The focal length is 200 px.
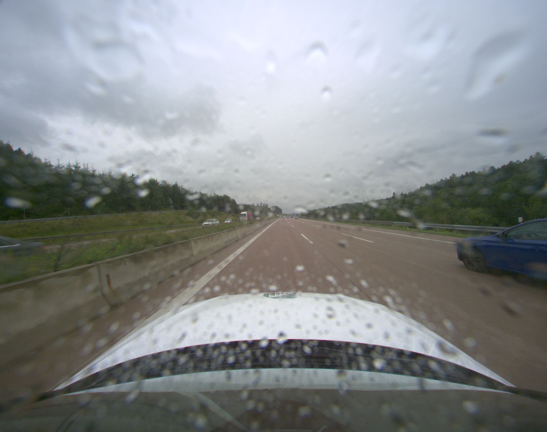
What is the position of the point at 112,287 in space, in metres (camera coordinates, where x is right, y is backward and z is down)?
(-2.91, -3.61, 1.26)

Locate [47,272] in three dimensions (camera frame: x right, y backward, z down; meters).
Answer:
(-3.19, -2.84, 0.79)

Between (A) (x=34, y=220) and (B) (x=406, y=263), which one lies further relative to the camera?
(A) (x=34, y=220)

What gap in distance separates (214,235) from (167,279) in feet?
14.6

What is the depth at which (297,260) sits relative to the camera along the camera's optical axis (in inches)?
276

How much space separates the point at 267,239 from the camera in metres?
13.7

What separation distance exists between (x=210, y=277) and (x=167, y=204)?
8074 cm

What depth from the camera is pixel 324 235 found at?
15.6 metres

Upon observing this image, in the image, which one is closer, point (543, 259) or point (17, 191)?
point (543, 259)

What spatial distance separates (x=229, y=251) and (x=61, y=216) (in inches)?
1647

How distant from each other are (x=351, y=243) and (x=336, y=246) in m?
1.51

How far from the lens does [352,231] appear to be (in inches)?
742

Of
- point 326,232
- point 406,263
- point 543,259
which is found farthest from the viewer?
point 326,232

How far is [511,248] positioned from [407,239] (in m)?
8.19

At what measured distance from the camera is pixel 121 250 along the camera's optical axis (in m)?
4.14

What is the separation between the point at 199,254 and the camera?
738cm

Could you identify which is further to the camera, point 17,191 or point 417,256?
point 17,191

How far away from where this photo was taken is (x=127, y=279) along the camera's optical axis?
3.99 meters

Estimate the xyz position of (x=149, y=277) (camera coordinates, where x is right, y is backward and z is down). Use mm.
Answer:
(-2847, -4558, 1372)

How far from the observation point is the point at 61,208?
3440cm

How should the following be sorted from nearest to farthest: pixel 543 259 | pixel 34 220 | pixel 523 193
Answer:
pixel 543 259, pixel 34 220, pixel 523 193

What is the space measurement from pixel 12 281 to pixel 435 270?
8.11 m

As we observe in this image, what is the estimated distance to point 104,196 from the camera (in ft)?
143
